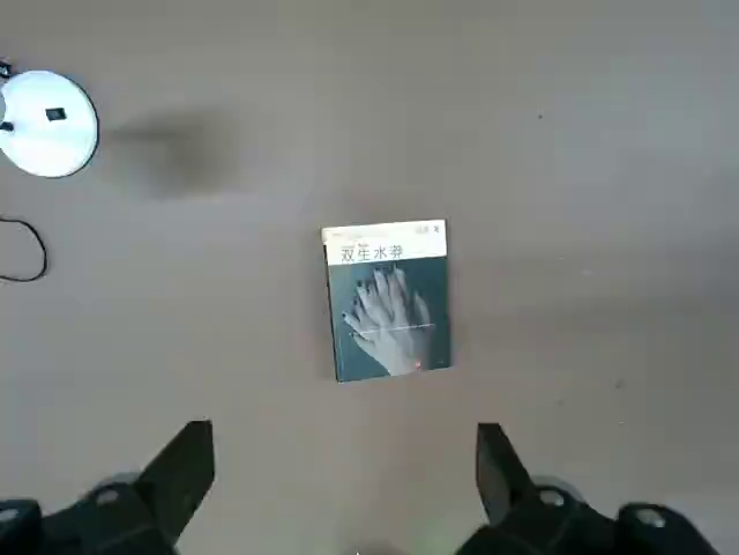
Depth of the book @ (x=387, y=298) from the viewer? Use mm. Format: JSON
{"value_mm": 613}
Find the distance between point (x=383, y=256) and the camera. Use mm. Format: JSON
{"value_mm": 605}
If I'm looking through this camera, how far away is point (x=632, y=47)? Use mm. Format: JSON
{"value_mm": 574}
